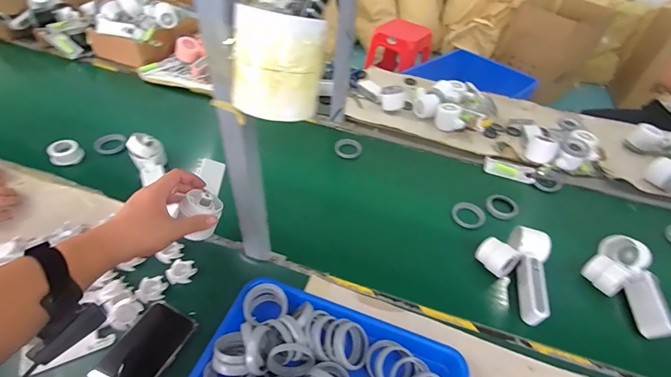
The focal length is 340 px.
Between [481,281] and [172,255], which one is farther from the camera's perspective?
[481,281]

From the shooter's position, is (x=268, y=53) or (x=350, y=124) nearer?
(x=268, y=53)

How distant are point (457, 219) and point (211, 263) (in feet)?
1.600

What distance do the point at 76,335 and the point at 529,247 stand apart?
0.678 m

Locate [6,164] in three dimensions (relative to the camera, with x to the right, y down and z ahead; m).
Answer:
(-0.698, -0.051, 0.729)

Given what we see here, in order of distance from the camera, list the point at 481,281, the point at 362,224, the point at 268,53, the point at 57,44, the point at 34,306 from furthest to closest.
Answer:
the point at 57,44 → the point at 362,224 → the point at 481,281 → the point at 34,306 → the point at 268,53

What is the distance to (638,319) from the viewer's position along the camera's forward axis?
1.859 feet

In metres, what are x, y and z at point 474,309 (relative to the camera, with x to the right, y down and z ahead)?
(0.263, 0.229, 0.650)

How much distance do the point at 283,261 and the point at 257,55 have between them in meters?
0.385

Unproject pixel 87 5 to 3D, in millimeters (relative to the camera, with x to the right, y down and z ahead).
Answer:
(-869, -642, 1207)

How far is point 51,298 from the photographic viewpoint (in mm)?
347

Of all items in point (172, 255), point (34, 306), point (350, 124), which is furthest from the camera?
point (350, 124)

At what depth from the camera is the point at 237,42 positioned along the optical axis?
0.303m

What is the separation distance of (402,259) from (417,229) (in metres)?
0.073

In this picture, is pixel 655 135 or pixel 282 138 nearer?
pixel 282 138

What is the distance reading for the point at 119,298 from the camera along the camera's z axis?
52.3 centimetres

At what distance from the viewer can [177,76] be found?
1036mm

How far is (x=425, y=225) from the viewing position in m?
0.753

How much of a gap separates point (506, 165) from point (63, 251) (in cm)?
85.3

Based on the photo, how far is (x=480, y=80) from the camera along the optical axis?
234.8cm

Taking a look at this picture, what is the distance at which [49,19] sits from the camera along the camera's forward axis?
117.5 centimetres

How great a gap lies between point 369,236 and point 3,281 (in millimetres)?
599

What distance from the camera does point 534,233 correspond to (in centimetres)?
62.7
